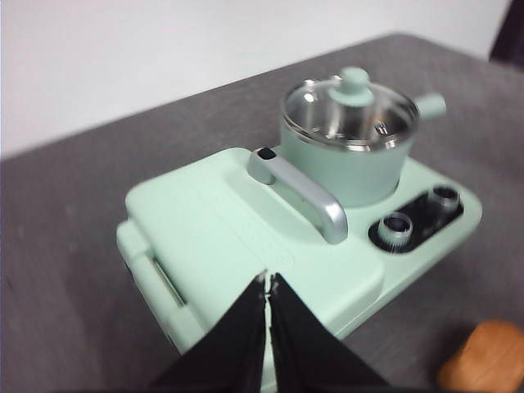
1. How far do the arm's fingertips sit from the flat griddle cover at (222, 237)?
24.8cm
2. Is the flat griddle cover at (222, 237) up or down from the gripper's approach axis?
down
